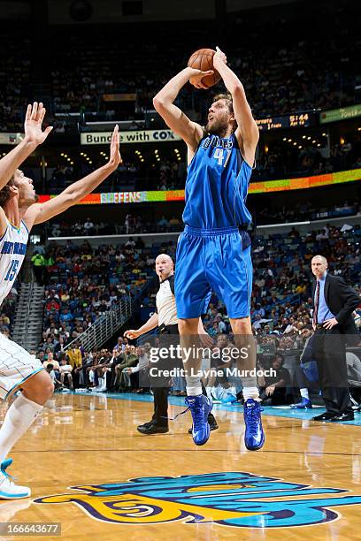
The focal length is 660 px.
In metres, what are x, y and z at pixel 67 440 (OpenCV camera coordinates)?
(-1.33, 2.00, 7.80)

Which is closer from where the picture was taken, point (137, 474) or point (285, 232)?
point (137, 474)

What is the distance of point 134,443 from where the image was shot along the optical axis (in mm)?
7391

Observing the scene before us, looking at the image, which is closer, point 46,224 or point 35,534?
point 35,534

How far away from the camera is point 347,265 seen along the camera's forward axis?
2462cm

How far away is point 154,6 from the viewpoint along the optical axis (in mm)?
35906

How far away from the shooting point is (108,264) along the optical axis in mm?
30391

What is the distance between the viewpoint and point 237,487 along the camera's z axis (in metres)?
4.53

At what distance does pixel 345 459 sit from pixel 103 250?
26578 mm

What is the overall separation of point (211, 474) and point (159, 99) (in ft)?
9.39

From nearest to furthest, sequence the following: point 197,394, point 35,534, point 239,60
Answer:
point 35,534 < point 197,394 < point 239,60

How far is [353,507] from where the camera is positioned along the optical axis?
3.81 meters

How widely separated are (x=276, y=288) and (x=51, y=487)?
21.5 metres

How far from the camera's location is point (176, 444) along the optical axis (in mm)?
7211

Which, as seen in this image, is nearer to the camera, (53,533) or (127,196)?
(53,533)

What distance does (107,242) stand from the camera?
33156 millimetres

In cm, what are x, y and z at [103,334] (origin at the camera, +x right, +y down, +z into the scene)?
(-291, 241, 2488)

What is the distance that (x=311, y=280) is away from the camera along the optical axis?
24.7 m

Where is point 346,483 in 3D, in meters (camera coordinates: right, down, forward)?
(1.16, 1.49, 4.64)

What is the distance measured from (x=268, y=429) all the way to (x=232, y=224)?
14.6 feet

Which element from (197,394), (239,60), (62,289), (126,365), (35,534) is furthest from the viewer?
(239,60)

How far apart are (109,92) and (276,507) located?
108 ft

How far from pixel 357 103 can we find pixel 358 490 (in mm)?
25946
